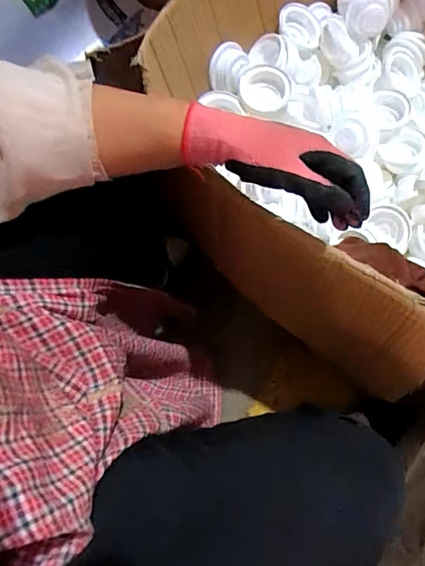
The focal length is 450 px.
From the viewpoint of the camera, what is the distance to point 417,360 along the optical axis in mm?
443

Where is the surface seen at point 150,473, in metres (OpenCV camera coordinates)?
(-0.043, 0.156, 0.407)

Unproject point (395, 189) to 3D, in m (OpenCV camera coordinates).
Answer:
(0.282, -0.144, 0.638)

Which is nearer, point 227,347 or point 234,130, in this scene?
point 234,130

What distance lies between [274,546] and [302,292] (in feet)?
0.858

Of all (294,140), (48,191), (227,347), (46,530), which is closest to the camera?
(46,530)

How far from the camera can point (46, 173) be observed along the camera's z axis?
40.3 cm

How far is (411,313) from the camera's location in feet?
1.315

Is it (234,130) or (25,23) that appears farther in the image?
(25,23)

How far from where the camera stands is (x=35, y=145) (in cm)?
39.0

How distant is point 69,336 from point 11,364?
92mm

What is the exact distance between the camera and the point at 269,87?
634 millimetres

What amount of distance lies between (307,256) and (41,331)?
25.6 centimetres

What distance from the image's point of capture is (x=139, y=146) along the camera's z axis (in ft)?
1.325

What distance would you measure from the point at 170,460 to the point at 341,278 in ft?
0.736

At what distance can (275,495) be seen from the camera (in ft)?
1.252

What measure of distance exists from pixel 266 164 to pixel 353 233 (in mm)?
278

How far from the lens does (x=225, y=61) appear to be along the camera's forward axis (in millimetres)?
635

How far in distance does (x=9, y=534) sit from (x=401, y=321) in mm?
333

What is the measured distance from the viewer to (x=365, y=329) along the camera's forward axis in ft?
1.564

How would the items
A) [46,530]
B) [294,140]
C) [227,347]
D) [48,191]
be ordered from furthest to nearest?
1. [227,347]
2. [48,191]
3. [294,140]
4. [46,530]

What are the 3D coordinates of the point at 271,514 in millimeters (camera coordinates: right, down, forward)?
(54, 187, 377)
